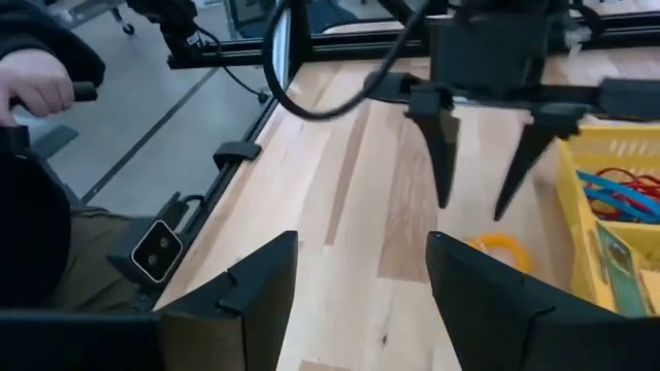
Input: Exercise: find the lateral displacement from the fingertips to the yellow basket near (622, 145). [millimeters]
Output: 238 mm right
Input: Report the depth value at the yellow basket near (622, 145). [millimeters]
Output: 282 mm
